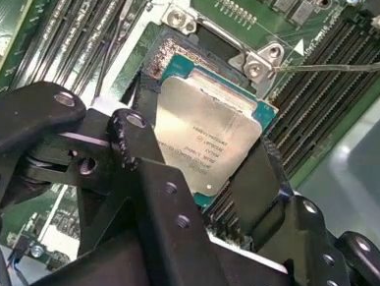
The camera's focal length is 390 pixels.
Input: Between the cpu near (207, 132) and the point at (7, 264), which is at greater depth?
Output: It's the point at (7, 264).
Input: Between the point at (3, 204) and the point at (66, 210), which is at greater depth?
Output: It's the point at (66, 210).
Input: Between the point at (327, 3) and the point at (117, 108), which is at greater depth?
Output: It's the point at (327, 3).
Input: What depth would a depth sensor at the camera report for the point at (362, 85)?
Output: About 20.6 cm from the camera.
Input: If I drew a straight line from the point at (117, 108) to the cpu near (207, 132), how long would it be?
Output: Straight line: 3.8 cm.
